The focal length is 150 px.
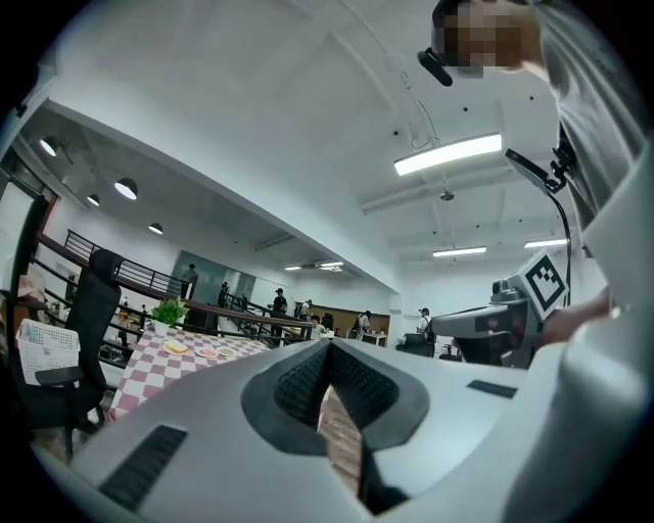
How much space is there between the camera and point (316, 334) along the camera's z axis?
8.315 feet

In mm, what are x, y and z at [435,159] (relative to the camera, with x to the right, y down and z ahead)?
(1180, -1114, 1285)

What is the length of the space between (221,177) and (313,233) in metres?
1.346

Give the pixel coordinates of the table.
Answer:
(154,373)

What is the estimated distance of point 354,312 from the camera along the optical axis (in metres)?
5.640

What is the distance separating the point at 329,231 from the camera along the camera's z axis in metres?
2.459

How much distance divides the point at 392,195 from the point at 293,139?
2.058m

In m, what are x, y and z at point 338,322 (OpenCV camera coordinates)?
(0.461, 2.358, 5.802)

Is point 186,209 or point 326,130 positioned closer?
point 326,130

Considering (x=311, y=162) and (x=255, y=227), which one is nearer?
(x=311, y=162)

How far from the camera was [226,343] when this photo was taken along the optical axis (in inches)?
41.16

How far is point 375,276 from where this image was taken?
11.410 ft

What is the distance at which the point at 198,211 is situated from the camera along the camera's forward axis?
448.0 cm

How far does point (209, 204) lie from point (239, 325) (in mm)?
3851

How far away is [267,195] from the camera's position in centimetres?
169.4

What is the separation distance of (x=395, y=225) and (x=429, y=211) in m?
0.882

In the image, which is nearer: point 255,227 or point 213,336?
point 213,336

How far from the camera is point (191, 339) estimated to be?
835mm
